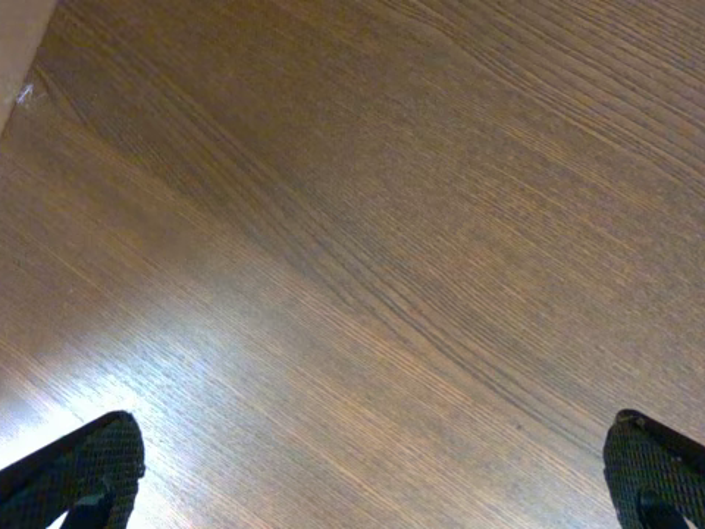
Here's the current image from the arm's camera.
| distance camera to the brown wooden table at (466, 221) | 29.5cm. |
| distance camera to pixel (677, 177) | 26.2cm. |
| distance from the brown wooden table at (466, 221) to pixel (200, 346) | 20.8cm. |
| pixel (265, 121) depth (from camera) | 32.4cm. |
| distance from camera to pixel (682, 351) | 26.8cm. |
